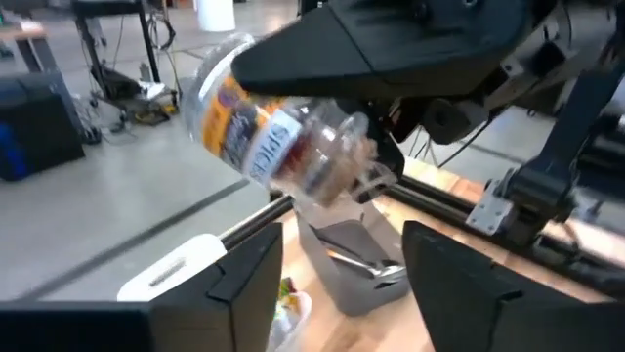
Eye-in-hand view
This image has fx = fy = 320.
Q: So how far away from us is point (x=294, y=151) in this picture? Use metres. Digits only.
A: 0.1
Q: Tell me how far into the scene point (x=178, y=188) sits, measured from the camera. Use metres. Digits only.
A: 2.2
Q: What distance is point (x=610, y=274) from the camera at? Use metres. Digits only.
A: 0.5
